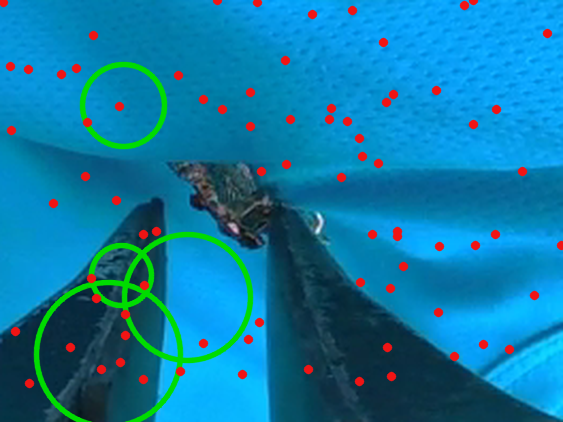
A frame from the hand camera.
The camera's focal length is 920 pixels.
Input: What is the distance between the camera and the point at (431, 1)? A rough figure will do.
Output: In this image, the depth of the point at (431, 1) is roughly 4 inches.
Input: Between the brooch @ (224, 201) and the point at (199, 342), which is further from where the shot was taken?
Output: Between the brooch @ (224, 201) and the point at (199, 342), the one that lies farther from the camera is the point at (199, 342).
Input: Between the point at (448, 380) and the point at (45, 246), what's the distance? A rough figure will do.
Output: Taking depth into account, the point at (448, 380) and the point at (45, 246) are 5 inches apart.
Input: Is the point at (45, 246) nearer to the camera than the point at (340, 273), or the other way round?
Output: Between the point at (340, 273) and the point at (45, 246), the one closer to the camera is the point at (340, 273).
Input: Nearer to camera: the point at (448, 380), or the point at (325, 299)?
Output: For the point at (448, 380) versus the point at (325, 299), closer to the camera is the point at (448, 380).
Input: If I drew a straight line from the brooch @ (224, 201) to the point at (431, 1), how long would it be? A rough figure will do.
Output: The direct distance between the brooch @ (224, 201) and the point at (431, 1) works out to 2 inches.
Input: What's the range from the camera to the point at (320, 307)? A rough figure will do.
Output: In this image, the depth of the point at (320, 307) is roughly 4 inches.
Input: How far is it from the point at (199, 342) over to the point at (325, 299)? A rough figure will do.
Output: The distance of the point at (199, 342) from the point at (325, 299) is about 4 inches.
